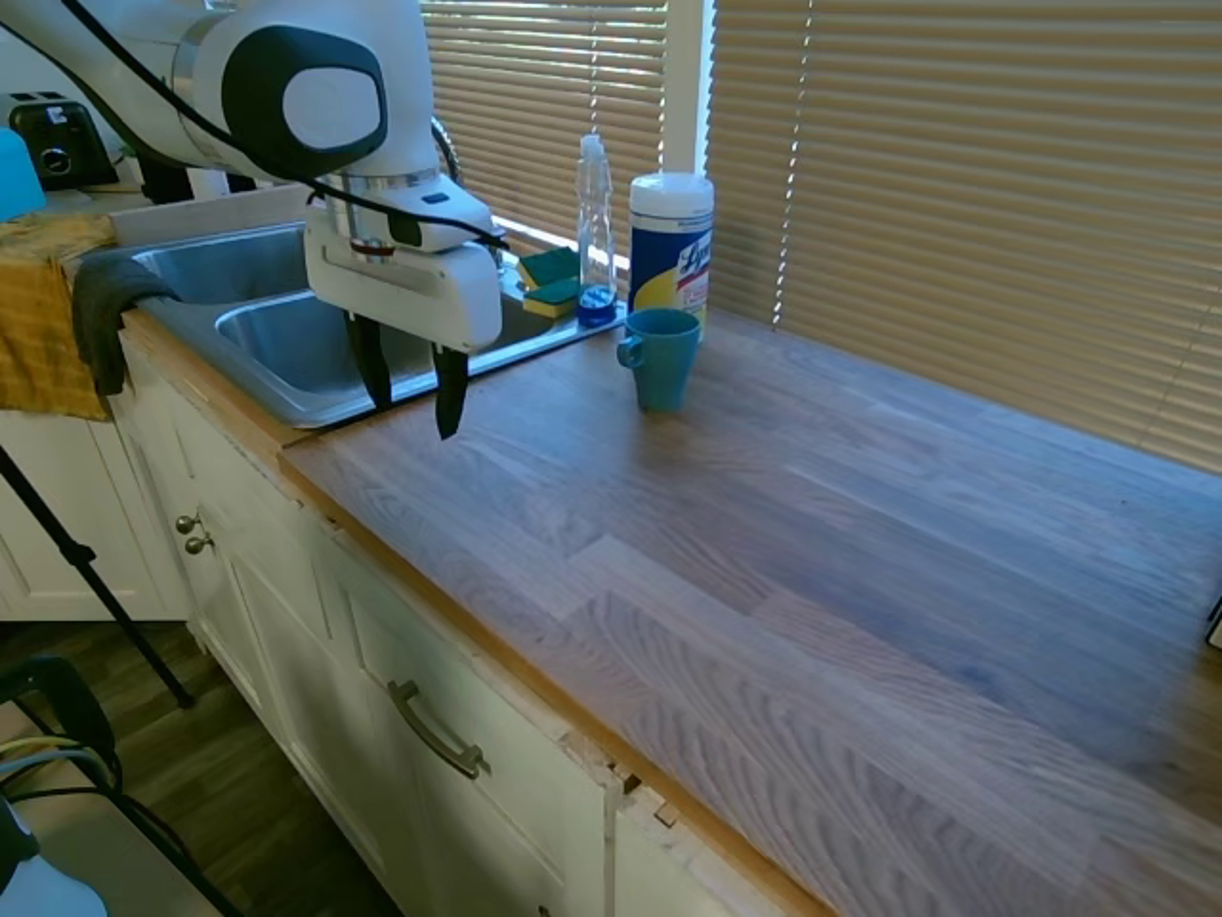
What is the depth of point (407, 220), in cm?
52.5
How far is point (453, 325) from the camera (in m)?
0.57
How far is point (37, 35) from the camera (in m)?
0.42
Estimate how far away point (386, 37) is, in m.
0.49
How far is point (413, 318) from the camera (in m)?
0.59
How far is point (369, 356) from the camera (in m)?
0.66
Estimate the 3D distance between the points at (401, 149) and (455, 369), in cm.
17.0
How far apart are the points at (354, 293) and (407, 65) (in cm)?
19.0
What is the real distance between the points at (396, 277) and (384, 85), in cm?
14.7
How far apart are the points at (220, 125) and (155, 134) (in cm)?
7.6
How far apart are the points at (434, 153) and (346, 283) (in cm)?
13.9
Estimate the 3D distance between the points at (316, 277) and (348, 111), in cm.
21.5
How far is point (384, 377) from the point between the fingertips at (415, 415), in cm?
4.7
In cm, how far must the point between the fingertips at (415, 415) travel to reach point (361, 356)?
7.0
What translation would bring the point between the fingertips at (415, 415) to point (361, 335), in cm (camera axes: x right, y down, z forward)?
-4.1, -6.9, -2.3
